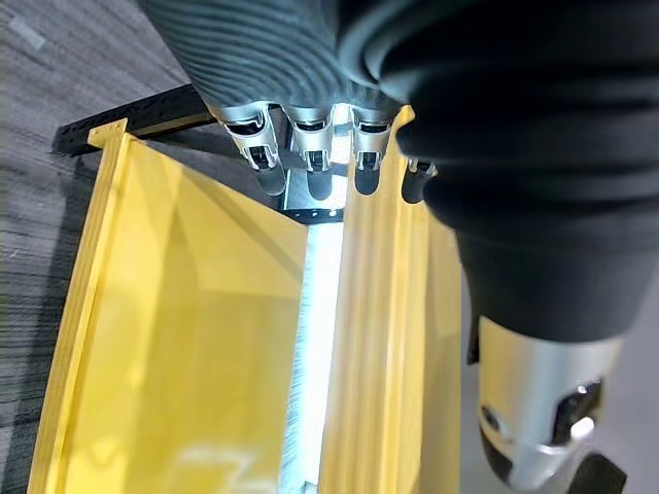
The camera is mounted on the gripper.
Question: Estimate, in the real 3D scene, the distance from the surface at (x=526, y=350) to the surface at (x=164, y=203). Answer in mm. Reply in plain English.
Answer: The distance from the surface at (x=526, y=350) to the surface at (x=164, y=203) is 458 mm.

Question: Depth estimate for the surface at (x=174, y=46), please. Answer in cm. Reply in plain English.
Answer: The surface at (x=174, y=46) appears at a camera distance of 7.4 cm.

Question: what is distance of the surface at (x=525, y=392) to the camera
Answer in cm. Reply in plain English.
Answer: The camera is separated from the surface at (x=525, y=392) by 6.8 cm.

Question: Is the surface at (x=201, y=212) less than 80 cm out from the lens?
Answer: Yes

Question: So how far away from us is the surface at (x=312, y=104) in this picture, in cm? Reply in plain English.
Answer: The range from the camera to the surface at (x=312, y=104) is 8.8 cm.

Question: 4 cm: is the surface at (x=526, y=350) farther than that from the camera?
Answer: Yes

